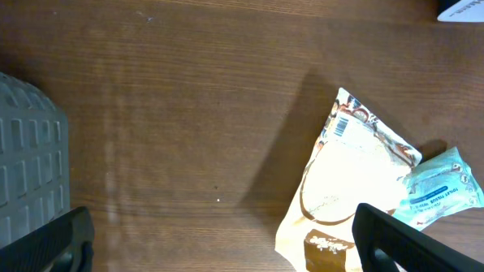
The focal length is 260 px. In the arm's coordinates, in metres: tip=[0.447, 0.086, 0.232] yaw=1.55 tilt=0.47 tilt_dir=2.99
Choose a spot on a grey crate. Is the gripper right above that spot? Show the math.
Grey crate: at (15, 122)
Where the gripper would land: (211, 153)
Offset right in the picture ≈ -0.163 m
Offset up in the picture ≈ 0.036 m
Picture right, in the arm's axes = (cos(yaw), sin(yaw)) = (cos(1.55), sin(1.55)) = (0.021, 1.000)
Picture up, in the arm's axes = (-sin(yaw), cos(yaw)) = (-1.000, 0.021)
Move = offset right × picture right + offset up × picture up = -0.163 × (0.021, 1.000) + 0.036 × (-1.000, 0.021) = (-0.039, -0.162) m
Goal = tip + move = (0.447, 0.086) + (-0.039, -0.162) = (0.408, -0.076) m
Length of the move = √((-0.039)² + (-0.162)²) = 0.167 m
Lined up (within 0.02 m)? 0.167 ≥ 0.02, so no
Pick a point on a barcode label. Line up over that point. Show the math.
Barcode label: at (342, 123)
Where the gripper would land: (211, 153)
Offset right in the picture ≈ 0.159 m
Offset up in the picture ≈ 0.040 m
Picture right, in the arm's axes = (cos(yaw), sin(yaw)) = (cos(1.55), sin(1.55)) = (0.021, 1.000)
Picture up, in the arm's axes = (-sin(yaw), cos(yaw)) = (-1.000, 0.021)
Move = offset right × picture right + offset up × picture up = 0.159 × (0.021, 1.000) + 0.040 × (-1.000, 0.021) = (-0.037, 0.160) m
Goal = tip + move = (0.447, 0.086) + (-0.037, 0.160) = (0.410, 0.246) m
Length of the move = √((-0.037)² + 0.160²) = 0.164 m
Lined up to begin with (within 0.02 m)? 0.164 ≥ 0.02, so no
